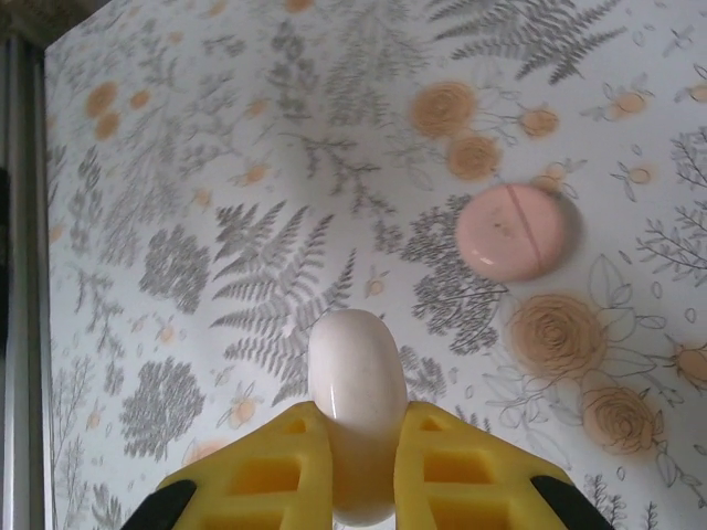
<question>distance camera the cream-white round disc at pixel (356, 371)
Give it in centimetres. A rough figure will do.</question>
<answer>That's 9 centimetres.</answer>
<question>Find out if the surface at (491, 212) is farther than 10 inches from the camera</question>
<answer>Nope</answer>
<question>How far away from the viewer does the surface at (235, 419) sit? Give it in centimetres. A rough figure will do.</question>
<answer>Roughly 24 centimetres.</answer>
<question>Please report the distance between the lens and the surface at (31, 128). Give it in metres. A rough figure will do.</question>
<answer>Depth: 0.43 metres.</answer>
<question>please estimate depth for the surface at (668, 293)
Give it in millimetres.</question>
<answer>The depth is 186 millimetres.</answer>
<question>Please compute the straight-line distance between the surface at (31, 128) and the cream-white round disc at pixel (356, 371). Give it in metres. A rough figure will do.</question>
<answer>It's about 0.50 metres.</answer>
